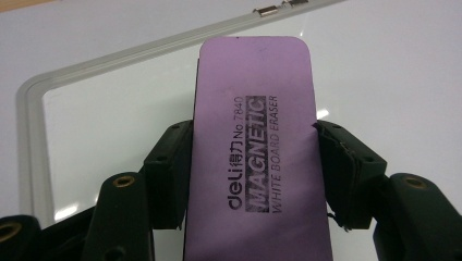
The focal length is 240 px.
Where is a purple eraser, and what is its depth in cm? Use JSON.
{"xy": [257, 219], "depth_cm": 7.6}
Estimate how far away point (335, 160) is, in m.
0.075
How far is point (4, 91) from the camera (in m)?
0.191
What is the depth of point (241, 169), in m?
0.082
